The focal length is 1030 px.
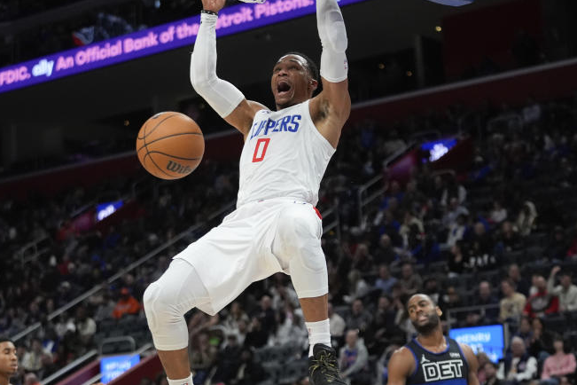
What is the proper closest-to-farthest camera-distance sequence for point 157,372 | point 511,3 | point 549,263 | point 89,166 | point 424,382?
point 424,382, point 549,263, point 157,372, point 511,3, point 89,166

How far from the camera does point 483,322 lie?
12.9 m

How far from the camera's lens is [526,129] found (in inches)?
732

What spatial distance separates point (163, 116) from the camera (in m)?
6.35

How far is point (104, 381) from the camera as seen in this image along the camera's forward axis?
17.4 meters

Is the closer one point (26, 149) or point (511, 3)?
point (511, 3)

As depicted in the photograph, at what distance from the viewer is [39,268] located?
910 inches

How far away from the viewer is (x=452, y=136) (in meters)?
20.1

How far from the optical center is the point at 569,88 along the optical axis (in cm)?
2045

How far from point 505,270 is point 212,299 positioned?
9.77m

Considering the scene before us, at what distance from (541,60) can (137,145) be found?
15.8 metres

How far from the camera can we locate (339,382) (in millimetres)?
4996

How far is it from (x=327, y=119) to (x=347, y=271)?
10.8 metres

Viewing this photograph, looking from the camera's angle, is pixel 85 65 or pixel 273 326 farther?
pixel 85 65

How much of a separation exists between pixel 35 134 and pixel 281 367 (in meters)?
17.6

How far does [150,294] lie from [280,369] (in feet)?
31.8

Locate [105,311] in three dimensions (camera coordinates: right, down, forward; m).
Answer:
(-3.42, 2.23, 19.17)

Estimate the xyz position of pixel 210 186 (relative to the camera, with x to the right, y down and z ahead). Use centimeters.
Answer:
(-171, -13, 2257)

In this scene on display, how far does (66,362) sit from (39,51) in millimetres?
9831

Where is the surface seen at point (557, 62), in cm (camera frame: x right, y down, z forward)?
(522, -253, 2037)

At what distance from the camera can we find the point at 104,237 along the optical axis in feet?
78.6

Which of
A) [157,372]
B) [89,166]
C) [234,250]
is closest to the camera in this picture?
[234,250]

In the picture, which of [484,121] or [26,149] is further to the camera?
[26,149]
